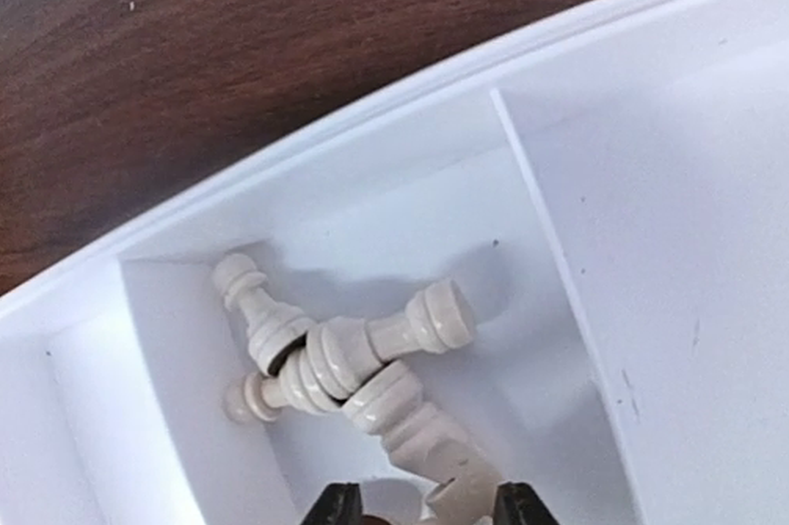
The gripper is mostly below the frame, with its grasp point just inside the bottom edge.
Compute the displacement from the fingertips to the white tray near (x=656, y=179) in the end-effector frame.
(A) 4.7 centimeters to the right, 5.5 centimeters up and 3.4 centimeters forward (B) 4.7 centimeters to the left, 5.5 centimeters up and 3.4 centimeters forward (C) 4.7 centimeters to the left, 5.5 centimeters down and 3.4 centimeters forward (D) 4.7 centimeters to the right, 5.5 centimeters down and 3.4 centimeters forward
A
